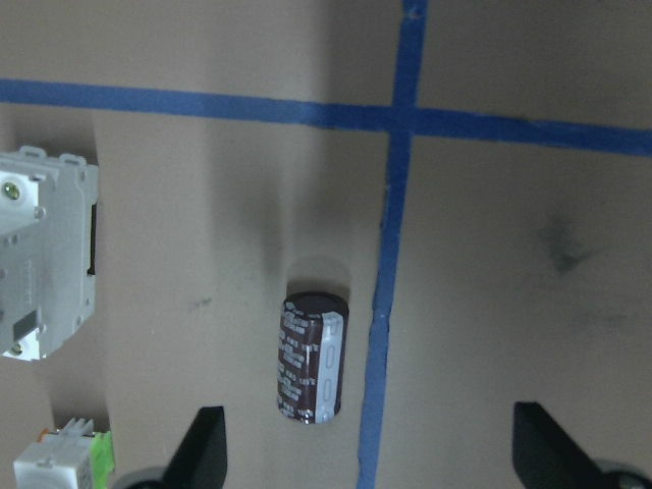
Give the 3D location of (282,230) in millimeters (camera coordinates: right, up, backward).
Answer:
(-22, 6, -213)

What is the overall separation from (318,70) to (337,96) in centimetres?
1.3

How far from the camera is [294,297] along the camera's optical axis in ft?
0.703

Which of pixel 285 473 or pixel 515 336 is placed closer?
pixel 515 336

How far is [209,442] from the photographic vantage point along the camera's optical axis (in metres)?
0.127

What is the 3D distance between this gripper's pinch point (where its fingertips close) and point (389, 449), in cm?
10.0

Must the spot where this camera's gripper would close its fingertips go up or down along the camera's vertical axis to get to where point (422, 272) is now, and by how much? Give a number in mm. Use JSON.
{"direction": "up", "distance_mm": 45}

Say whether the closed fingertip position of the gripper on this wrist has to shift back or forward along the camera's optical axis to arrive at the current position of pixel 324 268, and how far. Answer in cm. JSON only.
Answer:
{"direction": "forward", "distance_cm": 5.7}

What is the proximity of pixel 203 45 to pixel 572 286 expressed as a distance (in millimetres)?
191

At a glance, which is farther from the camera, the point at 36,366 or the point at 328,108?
the point at 36,366

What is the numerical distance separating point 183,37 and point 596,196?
184mm

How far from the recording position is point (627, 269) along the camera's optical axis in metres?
0.210

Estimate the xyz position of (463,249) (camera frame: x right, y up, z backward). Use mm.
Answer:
(59, -2, -211)

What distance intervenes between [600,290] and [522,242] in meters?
0.044

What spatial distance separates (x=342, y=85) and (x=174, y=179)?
84 millimetres

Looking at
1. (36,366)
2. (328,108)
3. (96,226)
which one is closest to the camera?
(328,108)

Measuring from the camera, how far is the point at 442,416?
237 mm

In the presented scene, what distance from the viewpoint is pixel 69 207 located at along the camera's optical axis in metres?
0.194

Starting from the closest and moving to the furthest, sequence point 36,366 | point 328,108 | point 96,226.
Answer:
point 328,108
point 96,226
point 36,366

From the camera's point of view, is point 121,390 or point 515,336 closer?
point 515,336

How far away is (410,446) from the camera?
9.59 inches

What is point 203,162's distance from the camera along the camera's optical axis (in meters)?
0.206

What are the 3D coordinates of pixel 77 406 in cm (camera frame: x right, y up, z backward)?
(-13.4, -8.7, -24.9)

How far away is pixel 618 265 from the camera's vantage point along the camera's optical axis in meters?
0.209

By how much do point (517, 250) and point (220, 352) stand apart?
0.488ft

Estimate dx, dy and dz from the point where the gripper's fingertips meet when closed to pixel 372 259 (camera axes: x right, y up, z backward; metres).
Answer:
(0.007, 0.051, -0.054)

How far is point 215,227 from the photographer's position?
21.4 centimetres
